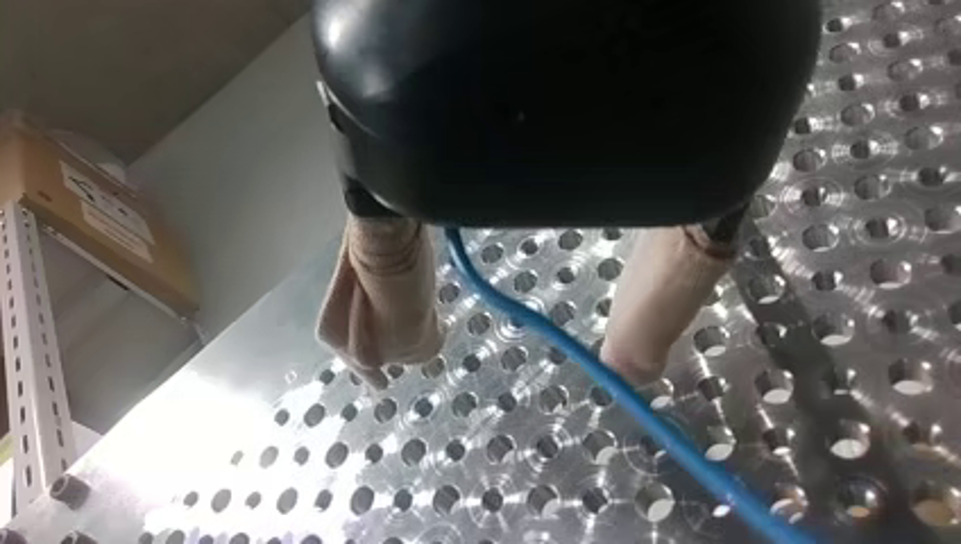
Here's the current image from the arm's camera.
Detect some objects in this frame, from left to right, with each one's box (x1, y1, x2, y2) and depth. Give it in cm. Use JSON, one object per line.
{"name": "brown cardboard box", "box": [0, 113, 197, 317], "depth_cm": 136.0}
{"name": "white metal shelf rack", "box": [0, 202, 197, 512], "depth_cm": 72.1}
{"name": "blue cable", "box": [444, 227, 814, 544], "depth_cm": 16.0}

